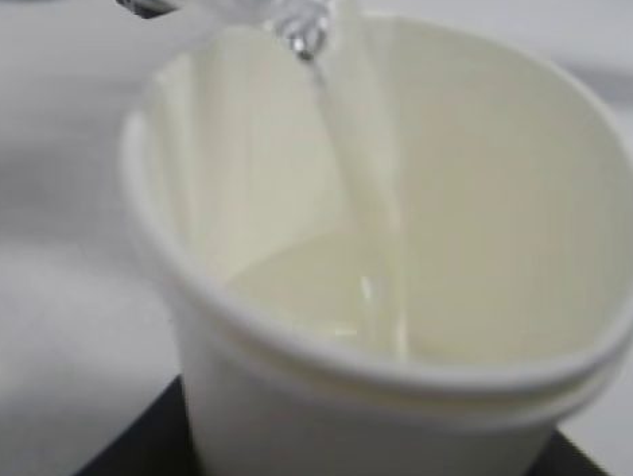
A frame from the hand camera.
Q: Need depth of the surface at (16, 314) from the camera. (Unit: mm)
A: 186
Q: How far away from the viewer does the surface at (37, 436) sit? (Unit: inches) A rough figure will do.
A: 6
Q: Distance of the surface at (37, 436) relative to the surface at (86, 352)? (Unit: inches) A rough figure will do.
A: 1
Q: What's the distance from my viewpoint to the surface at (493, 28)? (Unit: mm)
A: 391
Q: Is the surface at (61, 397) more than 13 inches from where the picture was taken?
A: no
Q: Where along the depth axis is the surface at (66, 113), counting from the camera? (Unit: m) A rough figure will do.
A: 0.28
